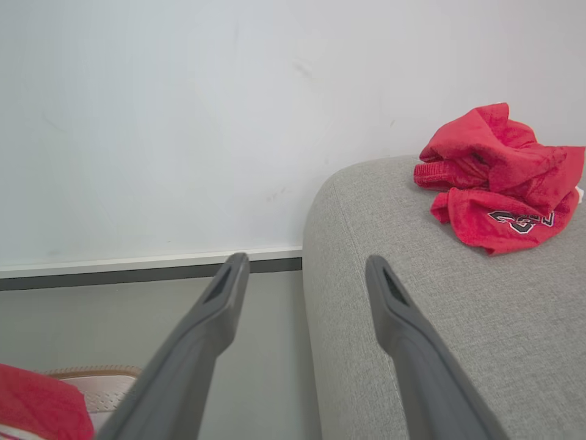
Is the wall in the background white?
Yes, the wall in the background is white.
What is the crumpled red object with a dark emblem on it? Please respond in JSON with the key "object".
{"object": "piece of clothing"}
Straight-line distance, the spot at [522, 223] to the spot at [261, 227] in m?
0.497 meters
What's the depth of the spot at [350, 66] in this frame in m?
0.494 meters
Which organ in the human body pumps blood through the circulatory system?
The heart
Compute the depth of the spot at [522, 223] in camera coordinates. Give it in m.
0.237 meters
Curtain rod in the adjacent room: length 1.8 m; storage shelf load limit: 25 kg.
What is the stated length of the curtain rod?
1.8 m
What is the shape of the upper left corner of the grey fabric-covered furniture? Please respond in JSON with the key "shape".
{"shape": "rounded"}
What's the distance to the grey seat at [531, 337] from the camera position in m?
0.169 meters
